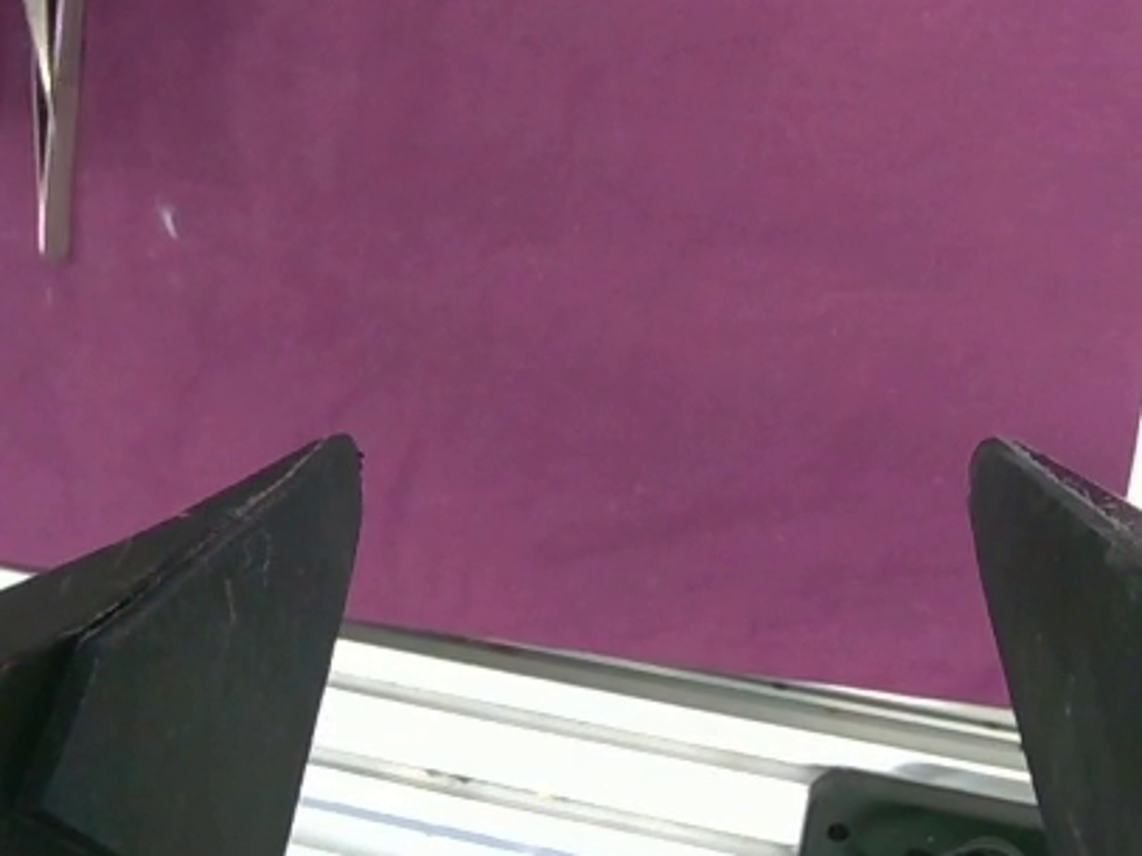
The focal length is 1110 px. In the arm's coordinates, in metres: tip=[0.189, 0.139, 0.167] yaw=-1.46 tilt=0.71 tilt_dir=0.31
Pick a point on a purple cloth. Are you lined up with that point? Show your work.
Purple cloth: pixel (635, 94)
Spot straight below the gripper: (764, 298)
Gap right in the picture: about -0.035 m
Gap up in the picture: about 0.054 m
Picture right, in the arm's axes = (cos(yaw), sin(yaw)) = (cos(-1.46), sin(-1.46)) = (0.111, -0.994)
Picture up, in the arm's axes = (-sin(yaw), cos(yaw)) = (0.994, 0.111)
Move = gap right * picture right + gap up * picture up = -0.035 * (0.111, -0.994) + 0.054 * (0.994, 0.111) = (0.050, 0.041) m
Target = tip + move = (0.189, 0.139) + (0.050, 0.041) = (0.239, 0.180) m
Distance to move = sqrt(0.050^2 + 0.041^2) = 0.065 m
Lined up (within 0.02 m)? 0.065 >= 0.02, so no
